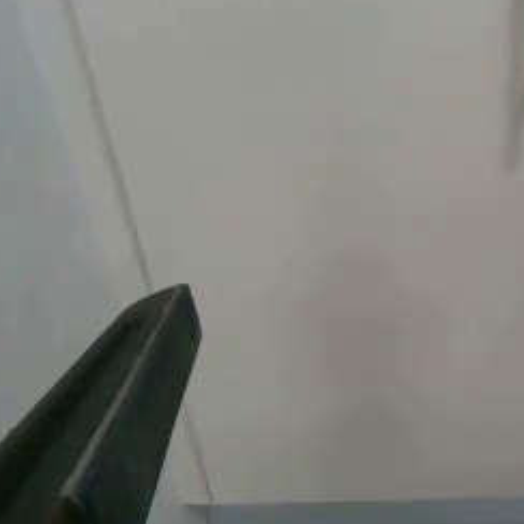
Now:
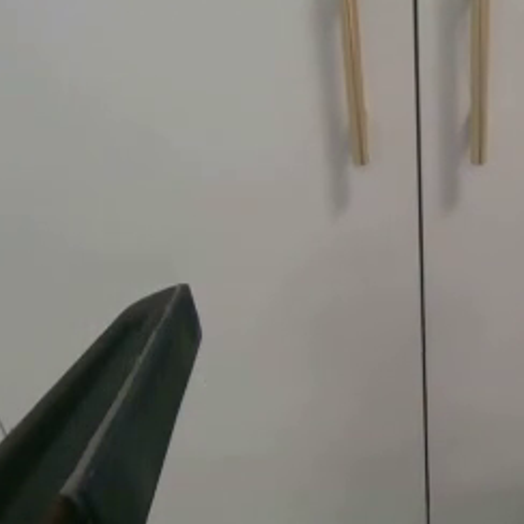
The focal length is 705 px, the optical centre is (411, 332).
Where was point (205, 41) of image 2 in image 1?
[415, 14]
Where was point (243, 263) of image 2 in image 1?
[421, 215]
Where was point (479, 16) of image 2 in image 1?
out of view
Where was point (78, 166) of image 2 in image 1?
[286, 128]
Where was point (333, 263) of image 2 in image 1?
[501, 214]
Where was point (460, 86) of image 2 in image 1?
out of view
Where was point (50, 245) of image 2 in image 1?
[250, 202]
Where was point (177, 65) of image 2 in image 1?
[388, 36]
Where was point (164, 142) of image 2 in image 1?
[366, 105]
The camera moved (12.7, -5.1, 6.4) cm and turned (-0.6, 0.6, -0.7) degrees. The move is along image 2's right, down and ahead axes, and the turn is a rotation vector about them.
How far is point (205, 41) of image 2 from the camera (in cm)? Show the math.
In image 1: (415, 14)
Lens distortion: small
Without the rotation = (415, 14) rotated by (0.6, -0.6, 0.7) degrees = (412, 5)
Disparity in x = 412 - 205 = 207 px
Pixels from centre = 412 - 411 = 1 px
Depth = (focal length * move right - pixels from centre * move ahead) / disparity = (705 * 12.7 - 1 * 6.4) / 207 = (8953.5 - 6.4) / 207 = 8947.1 / 207 = 43.2 cm
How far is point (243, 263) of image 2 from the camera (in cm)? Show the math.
In image 1: (421, 215)
Lens distortion: small
Without the rotation = (421, 215) rotated by (0.6, -0.6, 0.7) degrees = (415, 207)
Disparity in x = 415 - 243 = 172 px
Pixels from centre = 415 - 411 = 4 px
Depth = (focal length * move right - pixels from centre * move ahead) / disparity = (705 * 12.7 - 4 * 6.4) / 172 = (8953.5 - 25.6) / 172 = 8927.9 / 172 = 51.9 cm
